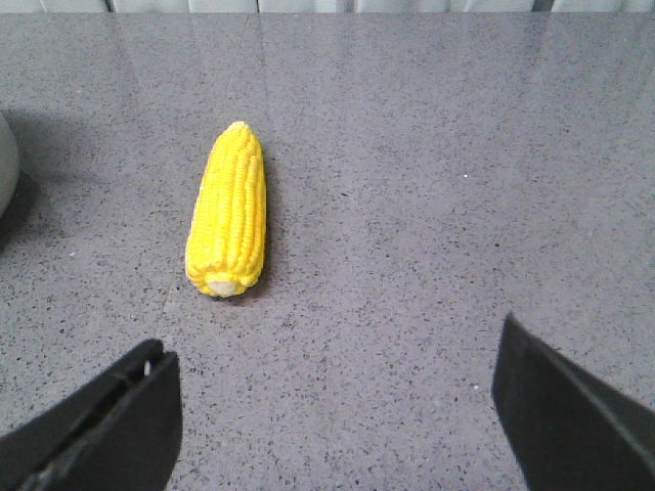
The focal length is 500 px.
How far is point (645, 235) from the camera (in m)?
0.38
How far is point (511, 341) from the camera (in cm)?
10.6
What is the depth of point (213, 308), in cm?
34.2
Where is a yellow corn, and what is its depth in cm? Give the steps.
Position in the image: (228, 227)
Edge pixels: (195, 207), (265, 211)
Apparent span = √((265 - 195)² + (211 - 207)²) = 70 px
Real span ≈ 4.8 cm
Depth = focal length · real span / apparent span = 500 · 4.8 / 70 = 34.3 cm
